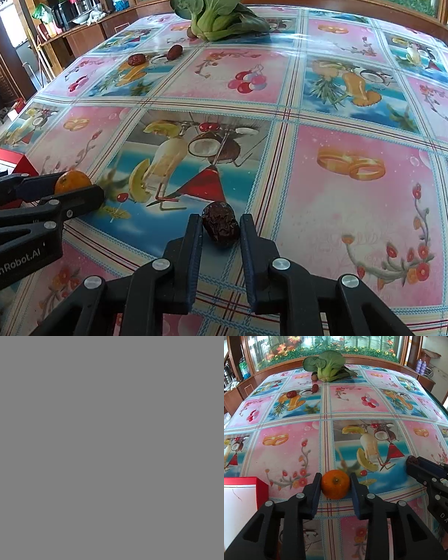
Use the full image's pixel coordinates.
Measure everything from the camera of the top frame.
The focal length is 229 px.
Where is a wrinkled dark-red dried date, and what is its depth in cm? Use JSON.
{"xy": [220, 223], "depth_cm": 11.6}
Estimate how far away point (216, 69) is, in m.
0.251
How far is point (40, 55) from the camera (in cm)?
135.0
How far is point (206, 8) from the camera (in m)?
0.285
